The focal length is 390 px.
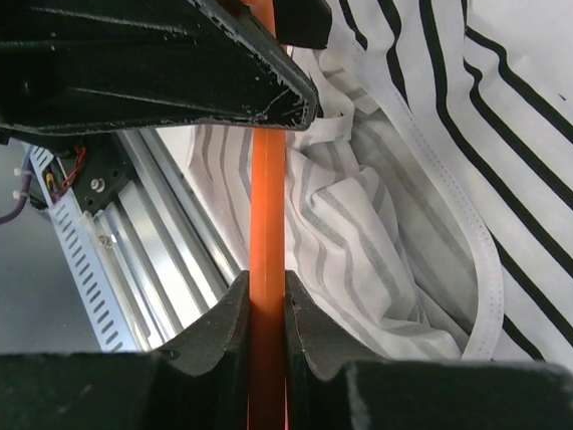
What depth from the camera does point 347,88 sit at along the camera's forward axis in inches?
8.97

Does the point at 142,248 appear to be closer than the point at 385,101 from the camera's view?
No

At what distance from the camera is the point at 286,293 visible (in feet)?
0.401

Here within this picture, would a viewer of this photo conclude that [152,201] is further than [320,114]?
Yes

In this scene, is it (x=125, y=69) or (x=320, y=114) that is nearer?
(x=125, y=69)

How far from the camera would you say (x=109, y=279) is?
0.352 m

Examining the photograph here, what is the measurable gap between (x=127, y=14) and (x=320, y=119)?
141mm

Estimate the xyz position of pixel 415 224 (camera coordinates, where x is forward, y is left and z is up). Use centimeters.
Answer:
(21.3, -7.0, -0.5)

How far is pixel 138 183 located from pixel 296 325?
0.306 meters

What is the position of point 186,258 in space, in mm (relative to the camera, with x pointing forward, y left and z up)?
(320, 82, -36)

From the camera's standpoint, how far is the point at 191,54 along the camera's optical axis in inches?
3.84

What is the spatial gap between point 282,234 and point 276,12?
0.235 feet

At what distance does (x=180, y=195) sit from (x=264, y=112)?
0.240 m

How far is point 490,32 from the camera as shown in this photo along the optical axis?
23.9cm

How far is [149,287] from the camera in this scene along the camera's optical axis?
13.04 inches

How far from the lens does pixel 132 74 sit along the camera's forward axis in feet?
0.337

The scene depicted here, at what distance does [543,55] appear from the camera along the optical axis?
22.5 cm
